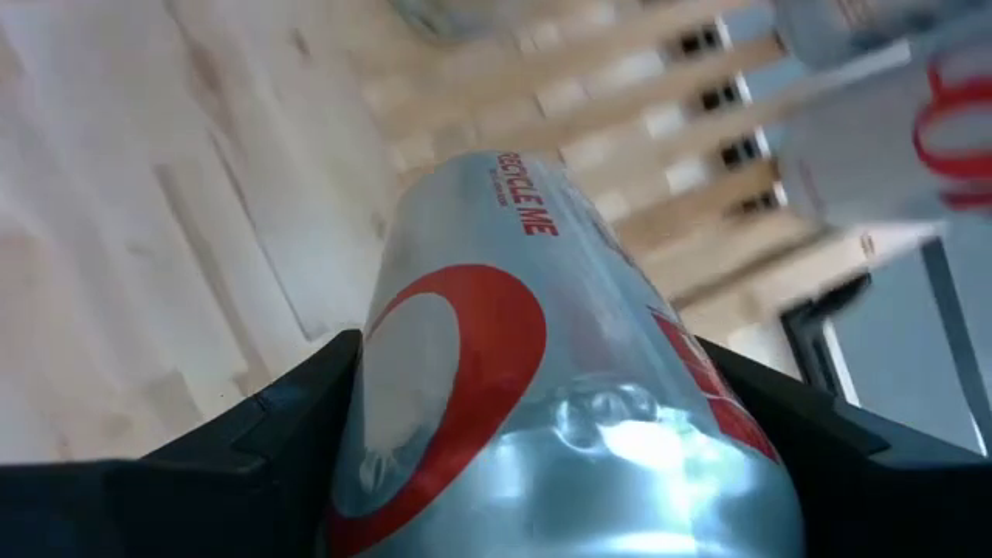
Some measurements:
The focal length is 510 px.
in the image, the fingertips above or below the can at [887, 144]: below
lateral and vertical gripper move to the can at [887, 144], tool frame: 0.129 metres right, then 0.037 metres up
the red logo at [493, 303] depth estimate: 0.074 metres
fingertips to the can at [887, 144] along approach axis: 0.086 metres
